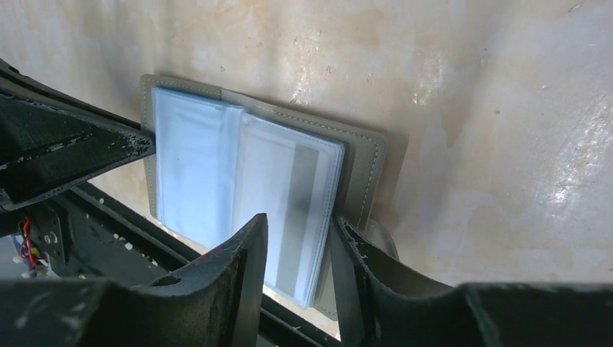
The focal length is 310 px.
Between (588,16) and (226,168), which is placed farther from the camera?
(226,168)

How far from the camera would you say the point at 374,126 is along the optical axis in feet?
0.465

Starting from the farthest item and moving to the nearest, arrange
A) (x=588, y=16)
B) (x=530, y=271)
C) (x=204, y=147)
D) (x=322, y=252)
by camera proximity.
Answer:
(x=204, y=147) > (x=322, y=252) > (x=530, y=271) > (x=588, y=16)

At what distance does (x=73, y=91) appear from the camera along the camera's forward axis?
0.841ft

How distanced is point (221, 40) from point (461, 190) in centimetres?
14.3

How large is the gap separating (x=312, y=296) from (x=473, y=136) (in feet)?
0.376

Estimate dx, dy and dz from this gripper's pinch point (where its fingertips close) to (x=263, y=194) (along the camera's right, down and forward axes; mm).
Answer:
(-19, -10, 20)

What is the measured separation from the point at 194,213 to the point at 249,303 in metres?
0.122

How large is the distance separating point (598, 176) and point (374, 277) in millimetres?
94

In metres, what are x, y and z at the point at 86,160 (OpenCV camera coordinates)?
(-0.131, -0.009, 0.183)

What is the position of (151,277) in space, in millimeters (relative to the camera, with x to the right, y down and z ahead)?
(-137, 89, 273)

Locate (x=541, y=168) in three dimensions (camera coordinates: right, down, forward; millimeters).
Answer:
(87, -3, 115)

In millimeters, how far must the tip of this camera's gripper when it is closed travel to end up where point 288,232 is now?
20

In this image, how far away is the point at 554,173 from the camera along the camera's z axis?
113 millimetres

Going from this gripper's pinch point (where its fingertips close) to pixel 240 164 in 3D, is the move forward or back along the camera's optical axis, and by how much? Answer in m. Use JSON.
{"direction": "forward", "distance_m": 0.024}

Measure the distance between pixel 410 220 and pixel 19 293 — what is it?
0.137 metres

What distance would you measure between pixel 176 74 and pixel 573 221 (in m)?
0.212

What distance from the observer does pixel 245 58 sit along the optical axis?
0.543 feet

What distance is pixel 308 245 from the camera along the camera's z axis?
6.36 inches

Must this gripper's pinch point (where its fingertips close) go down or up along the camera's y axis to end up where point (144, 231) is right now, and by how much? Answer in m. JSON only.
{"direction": "down", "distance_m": 0.029}

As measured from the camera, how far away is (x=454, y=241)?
13.8 cm

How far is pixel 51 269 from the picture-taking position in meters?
0.371

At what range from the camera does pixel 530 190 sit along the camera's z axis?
0.389 ft

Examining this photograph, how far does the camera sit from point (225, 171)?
179 mm

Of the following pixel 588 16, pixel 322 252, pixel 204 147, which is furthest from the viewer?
pixel 204 147

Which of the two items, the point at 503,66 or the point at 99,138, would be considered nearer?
the point at 503,66

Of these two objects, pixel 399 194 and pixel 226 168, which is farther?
pixel 226 168
